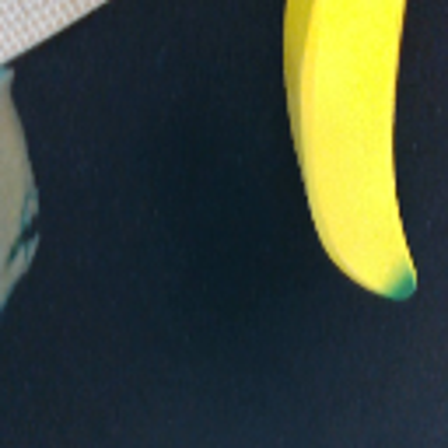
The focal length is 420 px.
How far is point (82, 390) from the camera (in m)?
0.151
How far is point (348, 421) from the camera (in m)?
0.155
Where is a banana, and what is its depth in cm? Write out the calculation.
Position in the image: (355, 141)
Edge pixels: (298, 152), (392, 148)
Size in pixels = √((392 − 298)² + (152 − 148)²) = 94 px
True size ≈ 2.0 cm
Distance from the camera = focal length × true size ÷ size in pixels = 420 × 2.0 ÷ 94 = 8.9 cm
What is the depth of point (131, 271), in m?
0.131
